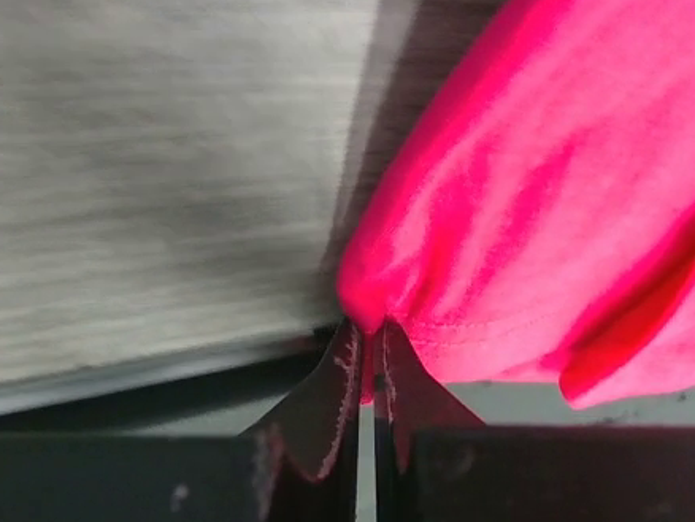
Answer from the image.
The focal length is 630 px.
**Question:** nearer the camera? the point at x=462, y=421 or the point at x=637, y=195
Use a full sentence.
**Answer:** Between the point at x=462, y=421 and the point at x=637, y=195, the one more in the foreground is the point at x=462, y=421.

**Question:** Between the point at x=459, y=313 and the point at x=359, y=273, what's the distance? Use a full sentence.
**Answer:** distance from the point at x=459, y=313 to the point at x=359, y=273 is roughly 30 mm

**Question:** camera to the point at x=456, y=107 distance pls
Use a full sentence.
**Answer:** From the lens, the point at x=456, y=107 is about 115 mm away.

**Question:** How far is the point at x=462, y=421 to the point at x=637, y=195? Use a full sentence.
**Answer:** The point at x=462, y=421 and the point at x=637, y=195 are 92 mm apart.

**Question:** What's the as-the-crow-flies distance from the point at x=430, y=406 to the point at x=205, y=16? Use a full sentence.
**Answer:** Measured point to point, the point at x=430, y=406 and the point at x=205, y=16 are 68 mm apart.

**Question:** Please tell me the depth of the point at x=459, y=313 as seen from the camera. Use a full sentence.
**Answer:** In camera coordinates, the point at x=459, y=313 has a depth of 147 mm.

